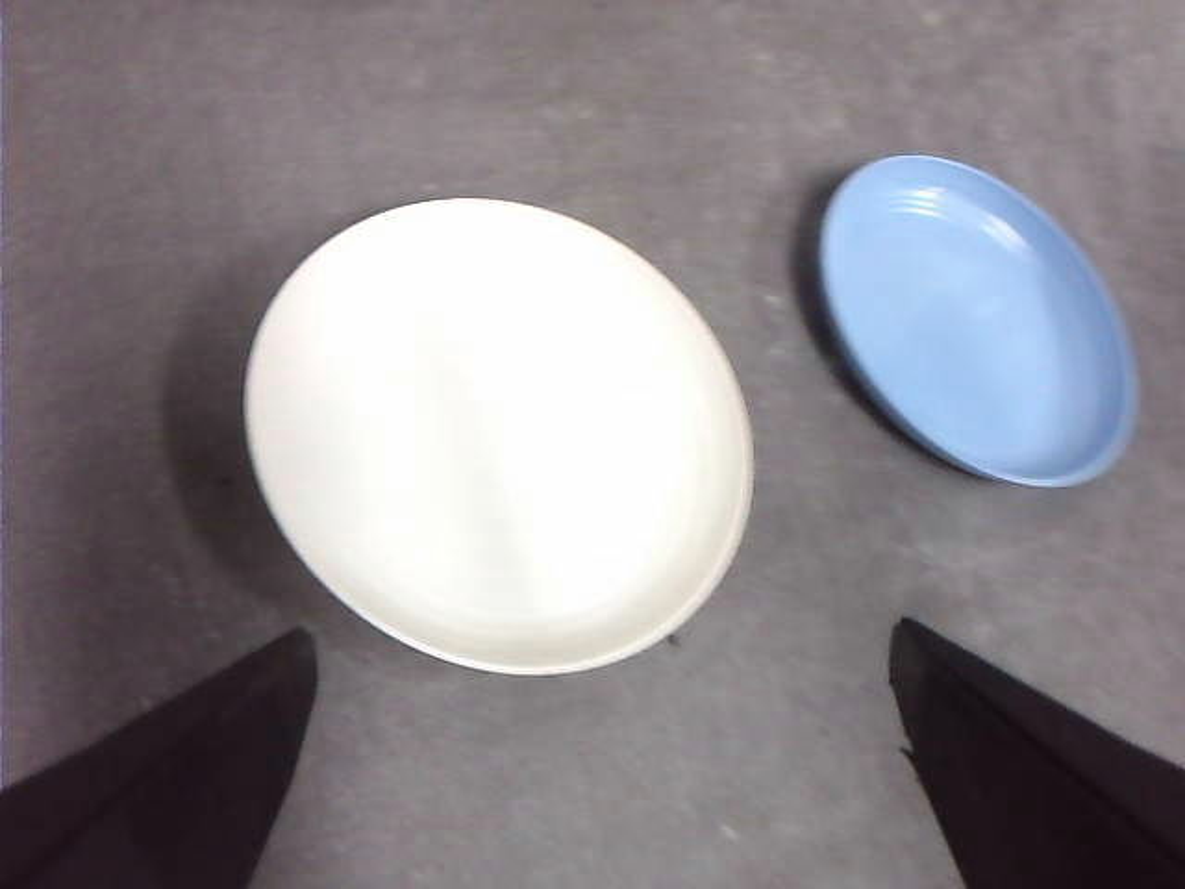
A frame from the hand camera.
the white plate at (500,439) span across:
20.2 cm
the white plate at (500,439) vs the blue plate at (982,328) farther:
the blue plate
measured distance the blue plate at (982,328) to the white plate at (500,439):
29.5 cm
